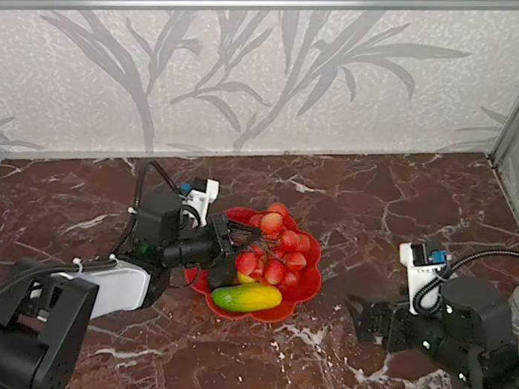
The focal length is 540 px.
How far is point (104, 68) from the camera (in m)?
1.100
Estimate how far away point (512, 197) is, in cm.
122.3
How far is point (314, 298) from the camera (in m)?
0.959
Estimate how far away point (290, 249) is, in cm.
92.2
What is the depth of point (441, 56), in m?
1.092
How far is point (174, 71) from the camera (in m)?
1.116
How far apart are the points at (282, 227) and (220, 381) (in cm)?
27.8
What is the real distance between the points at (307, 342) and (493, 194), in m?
0.554
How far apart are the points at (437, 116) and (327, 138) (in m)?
0.245
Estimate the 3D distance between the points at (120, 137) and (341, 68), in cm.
50.9
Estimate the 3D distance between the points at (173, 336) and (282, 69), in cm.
57.5
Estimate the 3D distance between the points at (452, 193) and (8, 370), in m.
0.979
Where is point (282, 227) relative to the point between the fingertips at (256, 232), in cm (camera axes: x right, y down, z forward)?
4.3, -0.9, -0.1
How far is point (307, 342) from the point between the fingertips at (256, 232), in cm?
21.6
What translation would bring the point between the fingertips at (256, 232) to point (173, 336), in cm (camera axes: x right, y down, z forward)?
-14.5, 18.6, 3.7
